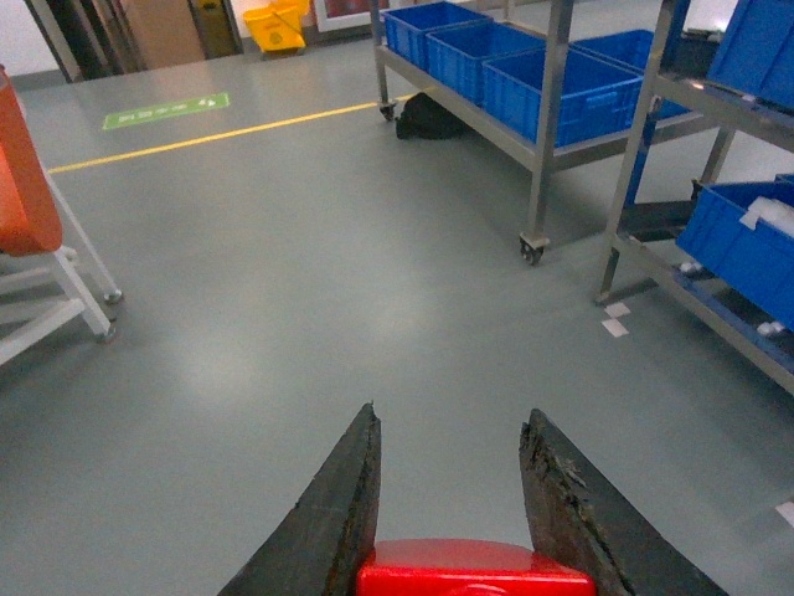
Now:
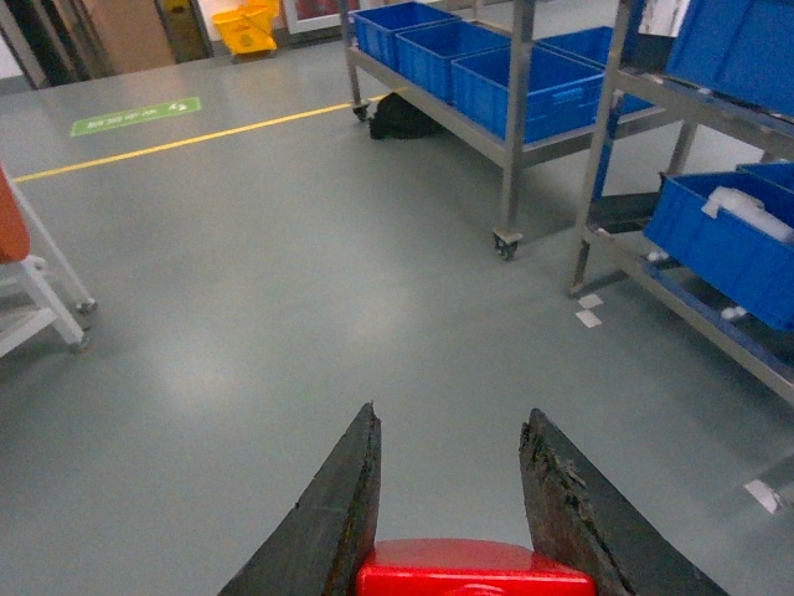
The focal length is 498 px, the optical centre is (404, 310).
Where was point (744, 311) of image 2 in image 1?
[782, 326]
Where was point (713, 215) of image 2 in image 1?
[752, 226]
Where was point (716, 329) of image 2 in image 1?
[750, 344]
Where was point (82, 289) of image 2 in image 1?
[110, 280]
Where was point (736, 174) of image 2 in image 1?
[775, 184]
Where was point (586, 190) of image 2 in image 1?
[618, 197]
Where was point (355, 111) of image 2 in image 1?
[382, 110]
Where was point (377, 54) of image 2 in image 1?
[407, 53]
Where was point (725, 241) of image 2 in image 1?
[763, 254]
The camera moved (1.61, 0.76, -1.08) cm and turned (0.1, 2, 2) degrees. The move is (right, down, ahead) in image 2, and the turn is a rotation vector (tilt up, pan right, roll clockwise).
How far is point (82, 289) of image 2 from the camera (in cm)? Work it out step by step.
Same point in image 1: (110, 280)
Lens distortion: small
With the camera's turn undone = (110, 280) rotated by (-0.1, -2, -2) degrees = (85, 291)
Disparity in x = 85 − 82 = 3 px, too small to triangulate
Estimated depth ≈ 167.2 cm
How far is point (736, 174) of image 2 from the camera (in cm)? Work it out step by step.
Same point in image 1: (775, 184)
Lens distortion: small
With the camera's turn undone = (775, 184) rotated by (-0.1, -2, -2) degrees = (744, 176)
Disparity in x = 744 − 736 = 8 px, too small to triangulate
Estimated depth ≈ 132.7 cm
